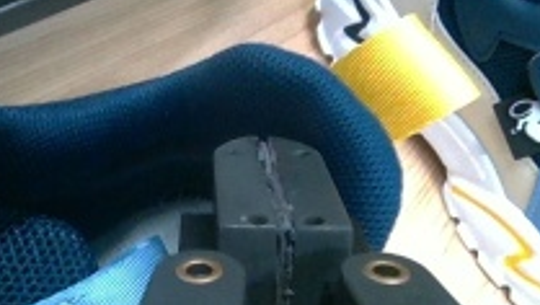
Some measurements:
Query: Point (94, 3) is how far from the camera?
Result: Somewhere near 0.232 m.
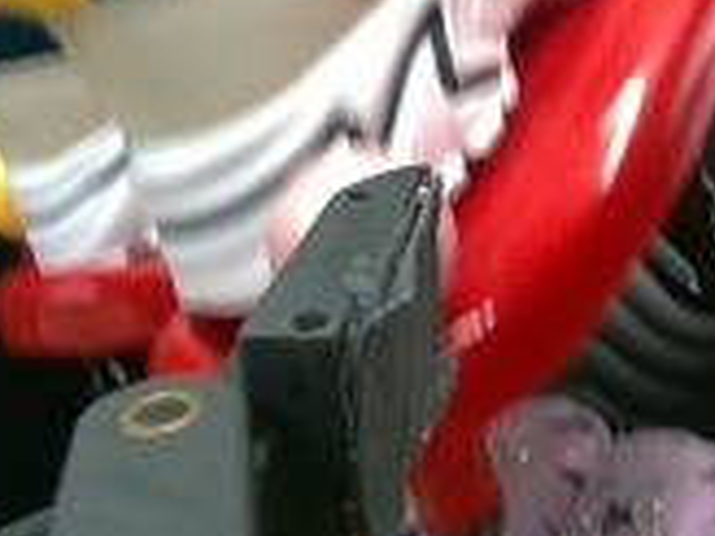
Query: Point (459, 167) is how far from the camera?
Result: Somewhere near 0.211 m.
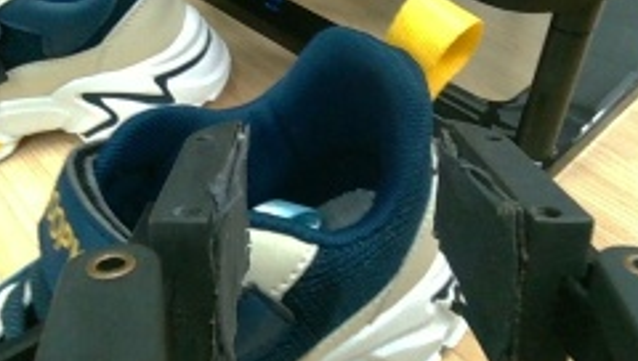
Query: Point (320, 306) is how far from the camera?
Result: Somewhere near 0.142 m.
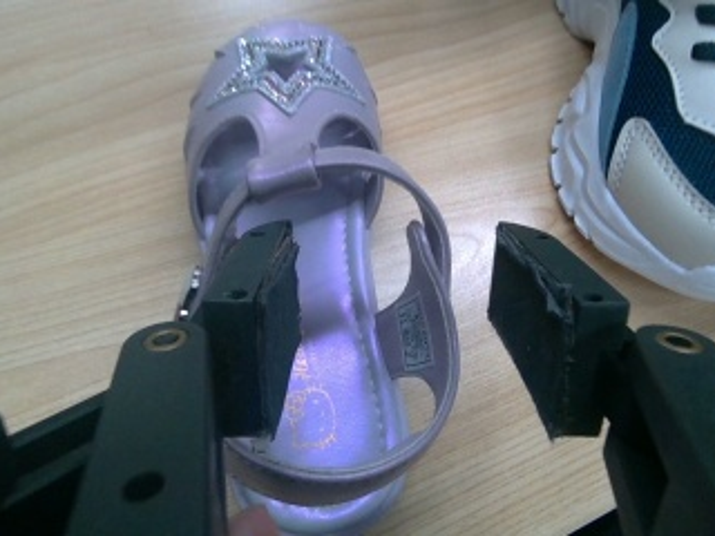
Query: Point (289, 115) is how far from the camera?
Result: Somewhere near 0.151 m.
